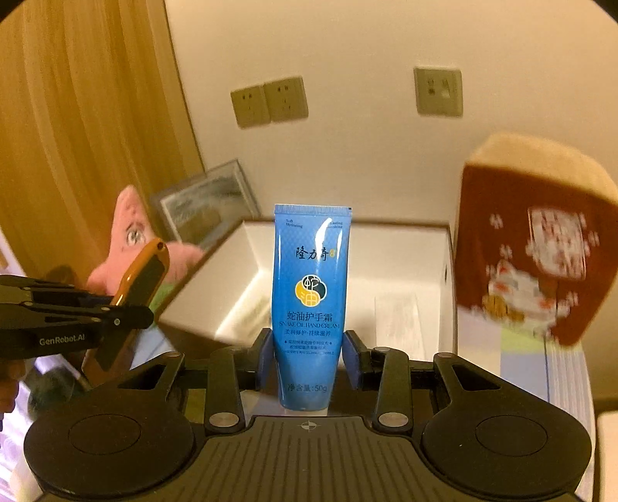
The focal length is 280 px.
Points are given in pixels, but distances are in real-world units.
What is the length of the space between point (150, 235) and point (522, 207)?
580 mm

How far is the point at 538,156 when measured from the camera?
0.256 m

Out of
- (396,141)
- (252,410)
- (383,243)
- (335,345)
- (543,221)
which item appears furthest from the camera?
(396,141)

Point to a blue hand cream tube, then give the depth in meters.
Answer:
[311,304], 0.135 meters

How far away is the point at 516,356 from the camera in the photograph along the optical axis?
0.301 meters

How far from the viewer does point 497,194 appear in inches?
10.64

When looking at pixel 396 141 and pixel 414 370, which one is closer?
pixel 414 370

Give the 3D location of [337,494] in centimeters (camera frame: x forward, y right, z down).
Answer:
(3.7, 0.5, 3.8)

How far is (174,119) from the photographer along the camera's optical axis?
56.0 cm

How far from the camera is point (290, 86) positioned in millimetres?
489

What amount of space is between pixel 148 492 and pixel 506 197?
362 mm

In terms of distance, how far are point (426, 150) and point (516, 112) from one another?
0.649 ft

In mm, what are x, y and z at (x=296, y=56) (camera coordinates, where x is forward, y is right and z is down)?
(446, -22, -405)

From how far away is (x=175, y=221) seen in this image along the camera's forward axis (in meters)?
0.571

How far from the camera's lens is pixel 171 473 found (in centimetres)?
3.8

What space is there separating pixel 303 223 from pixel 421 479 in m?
0.117

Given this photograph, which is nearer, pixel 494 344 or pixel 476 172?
pixel 476 172

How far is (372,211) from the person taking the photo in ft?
1.970
